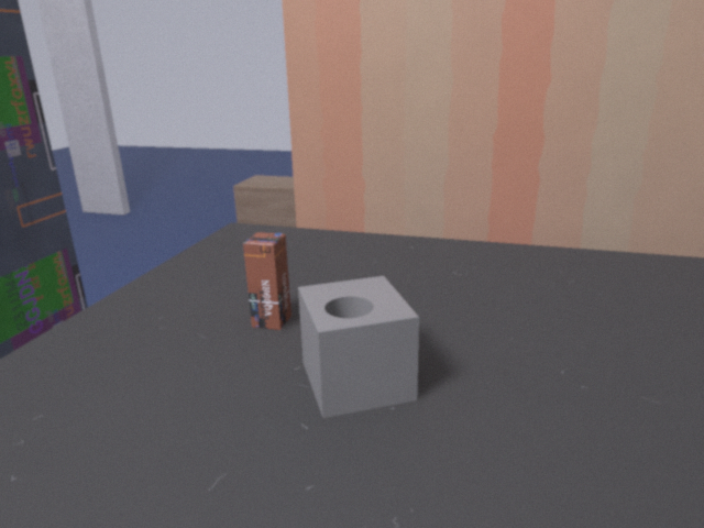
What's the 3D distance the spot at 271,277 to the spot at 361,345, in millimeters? 117
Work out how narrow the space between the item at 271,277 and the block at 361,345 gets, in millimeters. 49
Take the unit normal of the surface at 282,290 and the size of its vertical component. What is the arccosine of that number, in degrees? 89
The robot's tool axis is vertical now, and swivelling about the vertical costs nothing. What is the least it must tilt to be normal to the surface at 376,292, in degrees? 0
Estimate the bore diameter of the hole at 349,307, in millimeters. 29
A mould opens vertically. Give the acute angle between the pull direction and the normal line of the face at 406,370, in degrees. 90
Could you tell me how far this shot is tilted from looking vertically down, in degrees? 68
